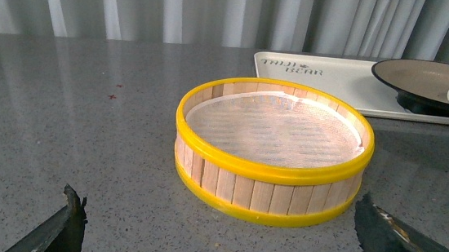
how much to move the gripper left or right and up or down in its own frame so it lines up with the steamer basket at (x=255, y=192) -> It's 5.3 cm right and 11.6 cm down.
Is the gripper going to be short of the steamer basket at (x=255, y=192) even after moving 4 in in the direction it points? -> yep
